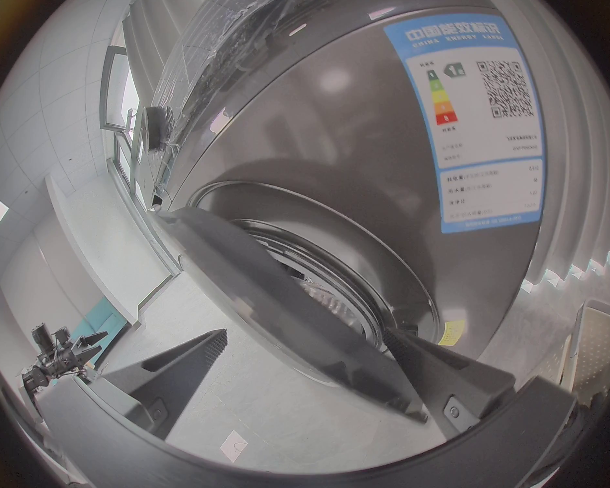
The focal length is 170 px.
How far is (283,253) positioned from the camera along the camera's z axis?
0.568 feet

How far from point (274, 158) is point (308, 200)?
3.6 centimetres

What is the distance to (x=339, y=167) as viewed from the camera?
3.53 inches

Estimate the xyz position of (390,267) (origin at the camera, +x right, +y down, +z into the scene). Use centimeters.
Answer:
(6.5, 1.8, 11.9)

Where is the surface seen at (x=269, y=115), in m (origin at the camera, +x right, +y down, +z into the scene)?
(-0.021, -0.077, 0.085)

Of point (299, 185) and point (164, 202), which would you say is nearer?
point (299, 185)

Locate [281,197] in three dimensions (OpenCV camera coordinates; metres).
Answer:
(-0.018, -0.035, 0.124)

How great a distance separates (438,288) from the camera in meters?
0.104

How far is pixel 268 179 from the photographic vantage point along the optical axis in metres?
0.117

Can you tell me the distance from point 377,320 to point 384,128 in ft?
0.616

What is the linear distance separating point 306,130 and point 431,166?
68 millimetres

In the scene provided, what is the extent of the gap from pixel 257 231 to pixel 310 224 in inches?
2.73

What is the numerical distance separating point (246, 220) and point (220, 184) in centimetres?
4.5

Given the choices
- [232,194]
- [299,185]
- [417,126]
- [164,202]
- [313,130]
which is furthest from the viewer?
[164,202]

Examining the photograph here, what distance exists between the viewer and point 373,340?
0.194m

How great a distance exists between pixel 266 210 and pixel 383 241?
9.8 cm

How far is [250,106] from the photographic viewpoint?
0.085m

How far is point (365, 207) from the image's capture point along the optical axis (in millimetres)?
98

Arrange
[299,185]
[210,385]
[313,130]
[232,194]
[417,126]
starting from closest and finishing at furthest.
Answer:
1. [417,126]
2. [313,130]
3. [299,185]
4. [232,194]
5. [210,385]

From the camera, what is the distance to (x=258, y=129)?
0.309ft

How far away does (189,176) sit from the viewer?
158mm

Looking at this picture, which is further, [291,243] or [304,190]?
[291,243]

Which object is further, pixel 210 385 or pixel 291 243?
pixel 210 385
